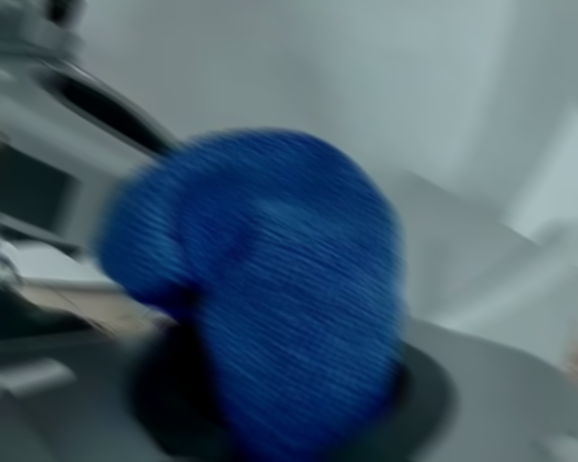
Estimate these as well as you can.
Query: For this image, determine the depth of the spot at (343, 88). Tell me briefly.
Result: Somewhere near 21.5 cm.
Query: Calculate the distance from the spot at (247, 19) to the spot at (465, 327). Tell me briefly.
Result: About 28.1 cm apart.
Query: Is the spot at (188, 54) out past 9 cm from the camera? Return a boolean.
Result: true
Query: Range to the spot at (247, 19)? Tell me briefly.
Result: Maybe 16.1 cm.
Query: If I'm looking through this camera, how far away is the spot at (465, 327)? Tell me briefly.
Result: The spot at (465, 327) sits about 11.7 cm away.
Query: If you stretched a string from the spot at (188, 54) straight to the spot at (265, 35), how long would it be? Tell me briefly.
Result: Looks like 7.6 cm.
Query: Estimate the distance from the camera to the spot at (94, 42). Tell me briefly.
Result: Roughly 15.7 cm.
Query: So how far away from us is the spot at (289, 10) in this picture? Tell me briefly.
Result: The depth is 15.5 cm.
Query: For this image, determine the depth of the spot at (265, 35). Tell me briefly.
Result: 17.3 cm or so.
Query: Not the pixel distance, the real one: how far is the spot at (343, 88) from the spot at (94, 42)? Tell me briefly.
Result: I'd say 26.3 cm.
